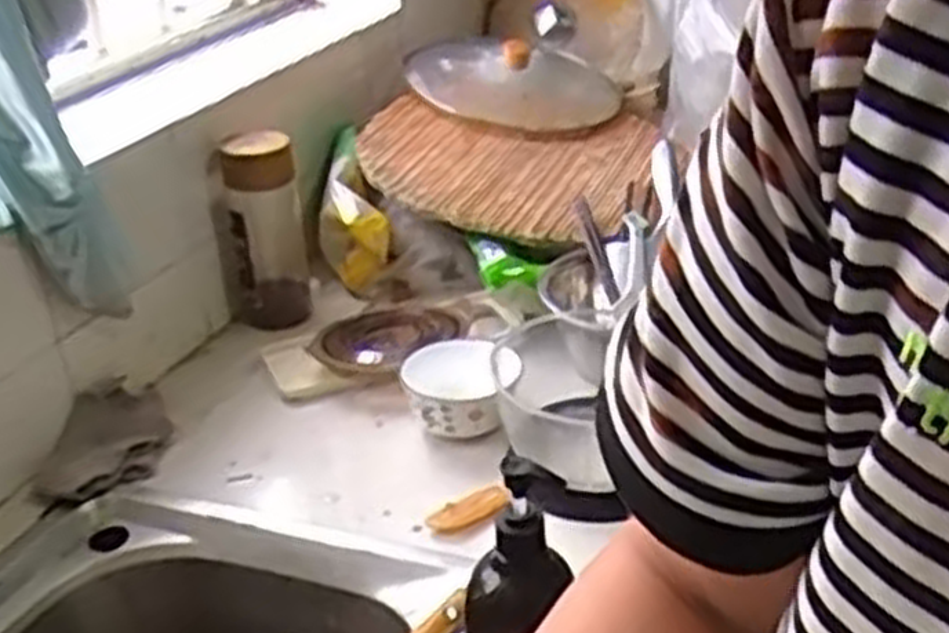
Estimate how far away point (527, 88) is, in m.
1.425
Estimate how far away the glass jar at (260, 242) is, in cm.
119.7
